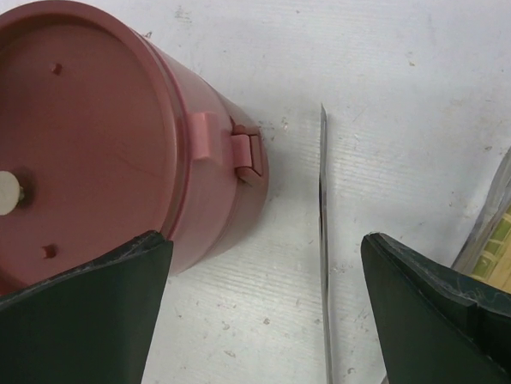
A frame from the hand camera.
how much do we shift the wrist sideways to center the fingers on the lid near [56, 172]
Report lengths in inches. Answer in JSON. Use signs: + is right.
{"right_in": -3.9}

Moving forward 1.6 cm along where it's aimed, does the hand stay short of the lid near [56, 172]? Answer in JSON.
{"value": true}

